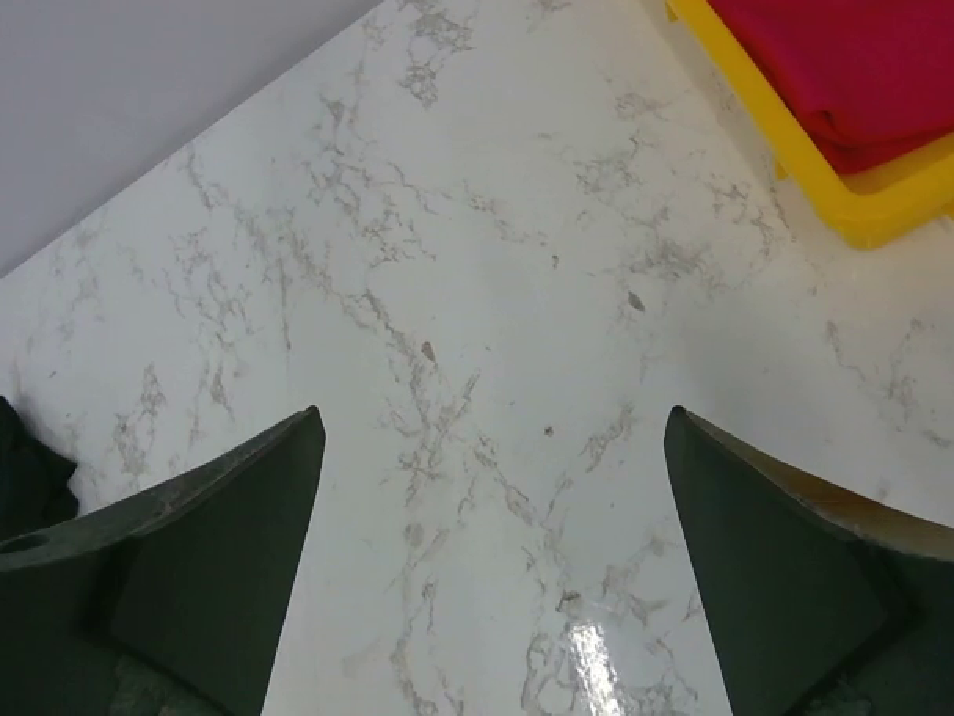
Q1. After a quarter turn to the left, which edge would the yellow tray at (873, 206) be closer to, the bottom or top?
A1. top

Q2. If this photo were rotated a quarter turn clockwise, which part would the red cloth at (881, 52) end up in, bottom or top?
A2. bottom

